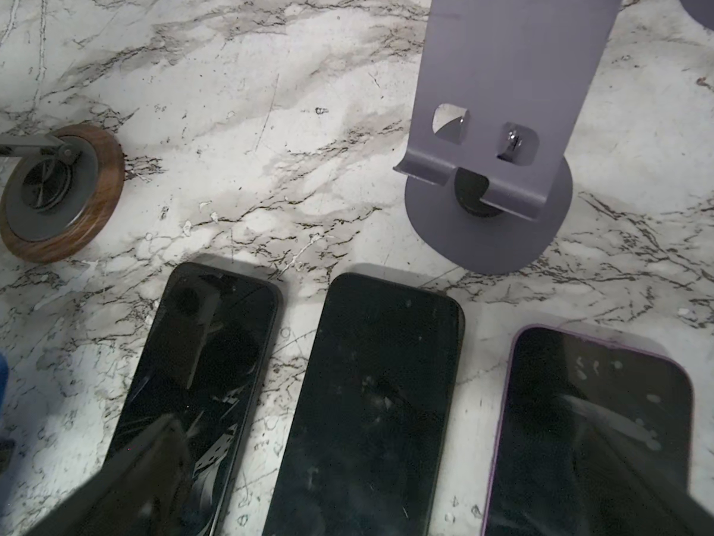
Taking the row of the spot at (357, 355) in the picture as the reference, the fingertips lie below it.
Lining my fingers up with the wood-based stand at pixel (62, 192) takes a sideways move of 21.7 cm to the left.
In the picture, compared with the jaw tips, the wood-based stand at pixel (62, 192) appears higher.
